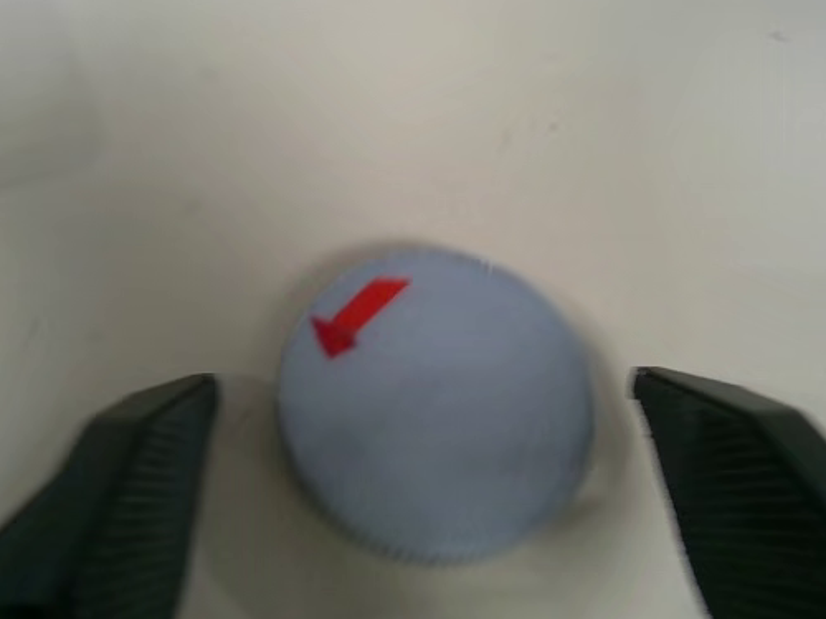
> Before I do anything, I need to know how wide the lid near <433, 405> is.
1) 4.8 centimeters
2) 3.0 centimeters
1)
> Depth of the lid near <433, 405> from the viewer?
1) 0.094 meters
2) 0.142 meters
1)
